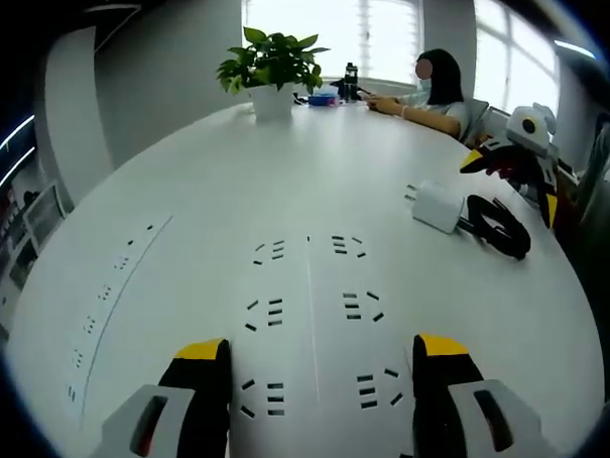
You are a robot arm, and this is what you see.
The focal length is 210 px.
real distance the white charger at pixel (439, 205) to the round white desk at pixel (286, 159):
239 millimetres
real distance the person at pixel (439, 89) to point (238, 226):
949 millimetres
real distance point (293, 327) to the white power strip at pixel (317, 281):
30 millimetres
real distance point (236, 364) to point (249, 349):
10 millimetres
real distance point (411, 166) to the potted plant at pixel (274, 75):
505 millimetres
